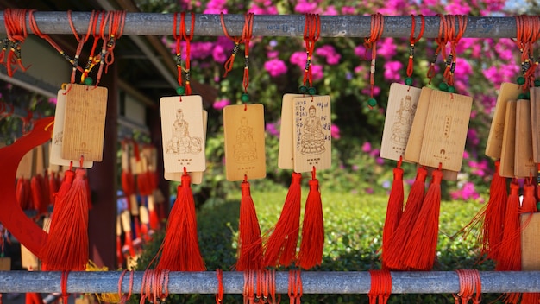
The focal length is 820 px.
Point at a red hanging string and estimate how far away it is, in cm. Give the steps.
Location: (373, 50)
Edge pixels: (370, 108), (377, 13)
Apparent span = sqrt((377 - 370)**2 + (108 - 13)**2) = 95 px
Actual span ~ 11.9 cm
Distance from the camera = focal length * actual span / apparent span = 820 * 11.9 / 95 = 102.7 cm
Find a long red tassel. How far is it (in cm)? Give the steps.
Location: (392, 211)
Edge pixels: (383, 269), (400, 160)
Apparent span = sqrt((400 - 383)**2 + (269 - 160)**2) = 110 px
Actual span ~ 14.3 cm
Distance from the camera = focal length * actual span / apparent span = 820 * 14.3 / 110 = 106.6 cm
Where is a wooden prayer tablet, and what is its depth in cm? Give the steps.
Location: (446, 130)
Edge pixels: (437, 167), (452, 93)
Apparent span = sqrt((452 - 437)**2 + (167 - 93)**2) = 76 px
Actual span ~ 9.4 cm
Distance from the camera = focal length * actual span / apparent span = 820 * 9.4 / 76 = 101.4 cm
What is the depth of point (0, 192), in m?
1.122
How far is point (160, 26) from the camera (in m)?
1.018
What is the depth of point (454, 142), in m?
1.036
